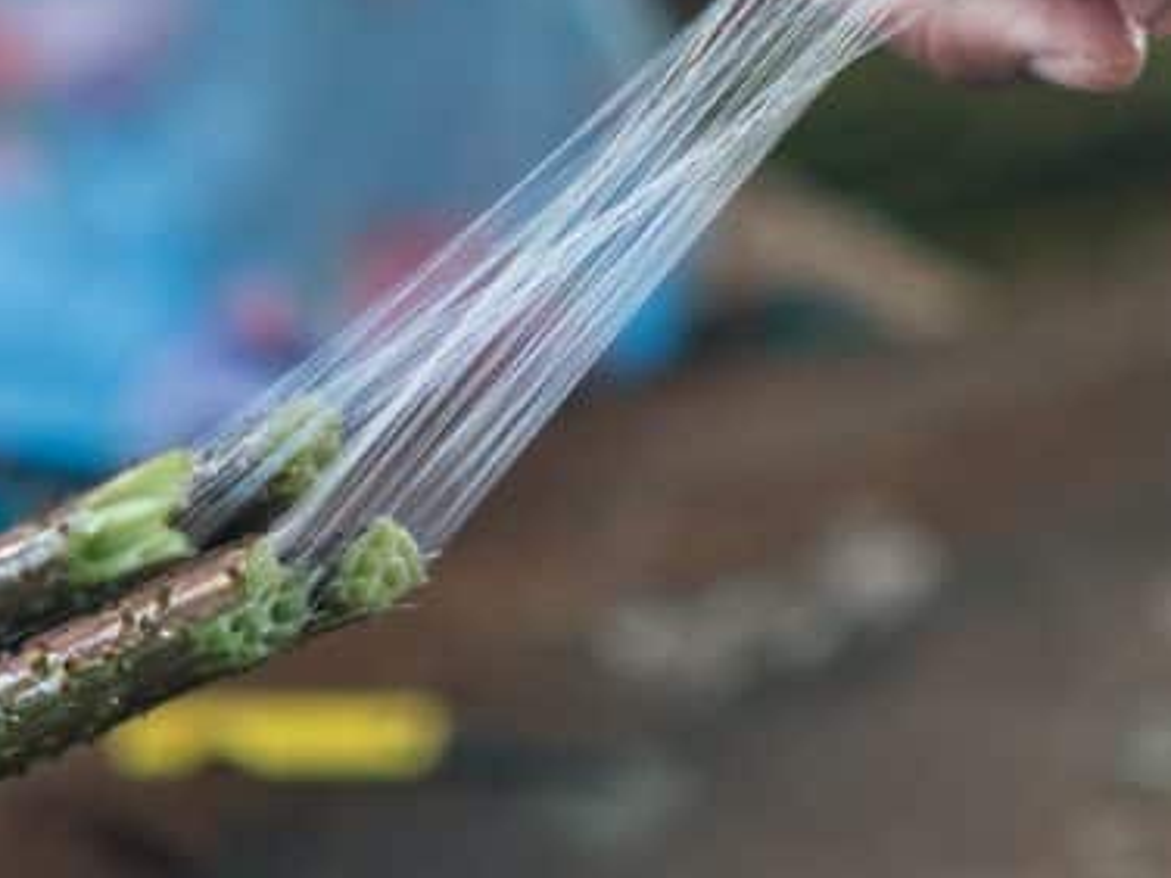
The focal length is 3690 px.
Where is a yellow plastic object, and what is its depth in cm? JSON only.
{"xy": [291, 736], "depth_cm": 89.3}
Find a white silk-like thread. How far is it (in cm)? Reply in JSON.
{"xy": [583, 231], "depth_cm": 56.9}
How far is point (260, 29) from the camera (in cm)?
95.8
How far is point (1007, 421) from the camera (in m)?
1.025
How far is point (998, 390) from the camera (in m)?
1.033
